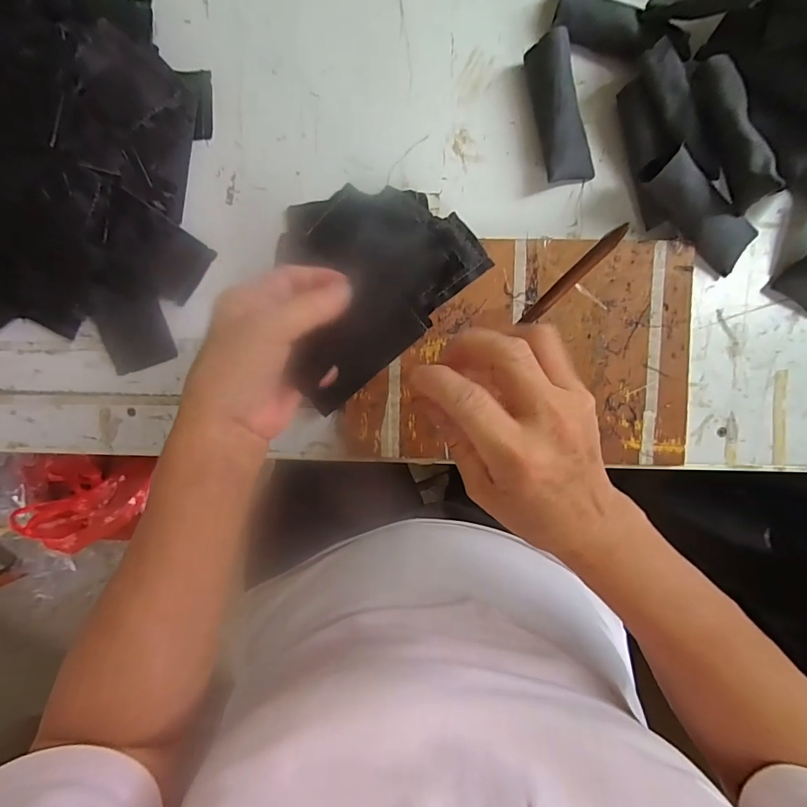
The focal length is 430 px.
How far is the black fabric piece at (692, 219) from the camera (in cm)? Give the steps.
Opposite edges: (653, 161), (738, 259)
Physical size ≈ 9.7 cm
Size in the image = √((738 - 653)² + (259 - 161)²) = 130 px
Depth = focal length · physical size / size in the image = 430 · 9.7 / 130 = 32.1 cm
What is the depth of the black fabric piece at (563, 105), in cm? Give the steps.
Opposite edges: (544, 35), (572, 183)
Physical size ≈ 11.7 cm
Size in the image = √((572 - 544)² + (183 - 35)²) = 151 px
Depth = focal length · physical size / size in the image = 430 · 11.7 / 151 = 33.3 cm
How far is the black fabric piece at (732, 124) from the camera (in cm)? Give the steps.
Opposite edges: (709, 57), (761, 199)
Physical size ≈ 10.4 cm
Size in the image = √((761 - 709)² + (199 - 57)²) = 151 px
Depth = focal length · physical size / size in the image = 430 · 10.4 / 151 = 29.6 cm
